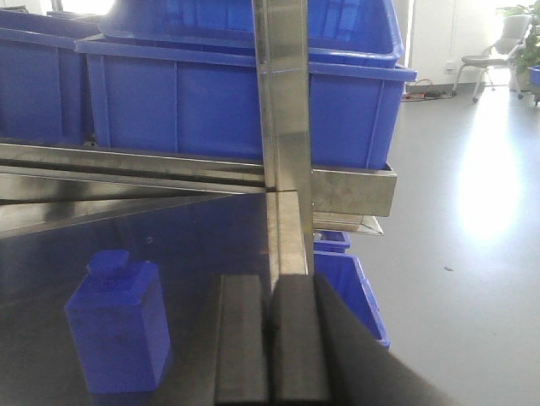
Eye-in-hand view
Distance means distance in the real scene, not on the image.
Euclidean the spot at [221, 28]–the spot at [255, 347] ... 873 millimeters.
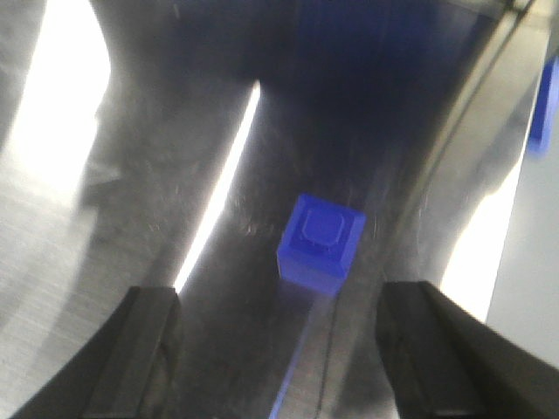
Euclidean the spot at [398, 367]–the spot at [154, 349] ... 52 millimeters.
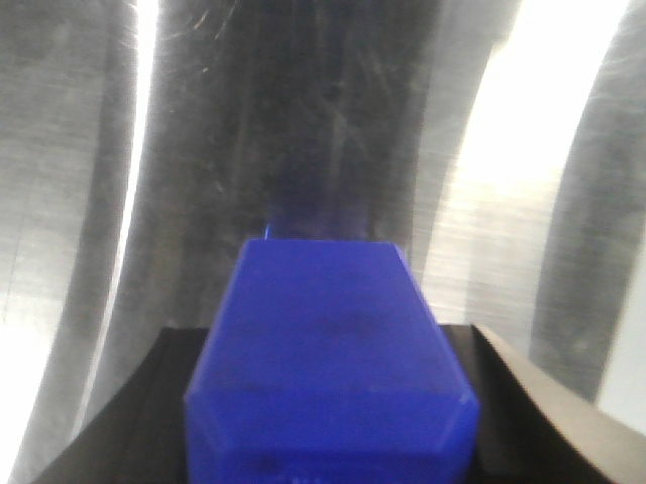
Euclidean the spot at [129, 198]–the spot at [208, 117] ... 40 millimeters.
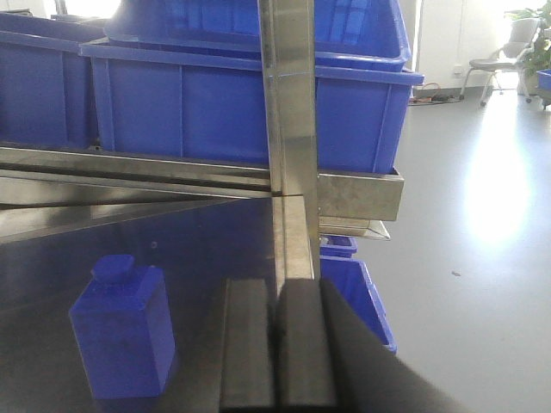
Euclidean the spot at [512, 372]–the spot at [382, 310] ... 519 millimeters.
